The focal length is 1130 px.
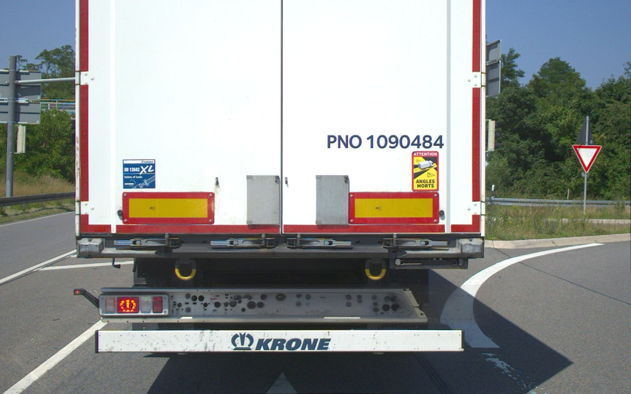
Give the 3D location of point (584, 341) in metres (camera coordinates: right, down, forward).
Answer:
(2.58, 1.41, 10.71)

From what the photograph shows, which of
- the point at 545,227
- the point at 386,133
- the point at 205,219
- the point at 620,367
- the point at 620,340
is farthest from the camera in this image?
the point at 545,227

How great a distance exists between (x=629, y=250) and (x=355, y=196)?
61.5 ft

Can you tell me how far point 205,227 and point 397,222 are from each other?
1.18m

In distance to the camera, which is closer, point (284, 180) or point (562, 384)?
point (284, 180)

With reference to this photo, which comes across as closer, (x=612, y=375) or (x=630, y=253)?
(x=612, y=375)

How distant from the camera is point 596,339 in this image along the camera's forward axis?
35.7 feet

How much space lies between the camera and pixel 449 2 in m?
7.39

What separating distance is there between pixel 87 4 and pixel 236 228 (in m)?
1.70

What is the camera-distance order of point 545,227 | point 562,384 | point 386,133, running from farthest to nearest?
point 545,227, point 562,384, point 386,133

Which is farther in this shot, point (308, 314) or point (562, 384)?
point (562, 384)

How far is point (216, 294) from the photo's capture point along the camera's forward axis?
374 inches

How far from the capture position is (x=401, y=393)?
7.60m

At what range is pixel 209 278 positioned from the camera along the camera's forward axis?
8.81 m

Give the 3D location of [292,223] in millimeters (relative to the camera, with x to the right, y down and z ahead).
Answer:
(-139, 200, 7325)

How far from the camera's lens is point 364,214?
6976 millimetres

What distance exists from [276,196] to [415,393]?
1786 millimetres

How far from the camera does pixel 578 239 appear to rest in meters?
26.3

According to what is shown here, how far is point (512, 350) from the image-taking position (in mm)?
10207

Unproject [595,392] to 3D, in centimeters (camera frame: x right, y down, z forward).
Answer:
(204, 144, 815)

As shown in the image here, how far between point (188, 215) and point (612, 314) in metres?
7.39

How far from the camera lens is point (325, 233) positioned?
6.96 metres

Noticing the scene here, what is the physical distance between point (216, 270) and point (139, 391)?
5.32ft
